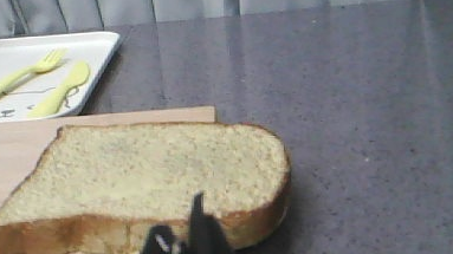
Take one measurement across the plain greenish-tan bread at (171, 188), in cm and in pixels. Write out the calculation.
Physical size ≈ 14.1 cm
Edges: (12, 193), (288, 185)
Apparent size = √((288 − 12)² + (193 − 185)²) = 276 px
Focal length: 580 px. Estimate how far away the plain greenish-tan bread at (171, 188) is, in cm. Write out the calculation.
Distance = focal length × physical size ÷ apparent size = 580 × 14.1 ÷ 276 = 29.6 cm
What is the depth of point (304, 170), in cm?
36.0
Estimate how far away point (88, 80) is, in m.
0.565
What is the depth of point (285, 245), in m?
0.291
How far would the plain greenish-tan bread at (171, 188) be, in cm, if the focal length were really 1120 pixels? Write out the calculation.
Distance = focal length × physical size ÷ apparent size = 1120 × 14.1 ÷ 276 = 57.2 cm
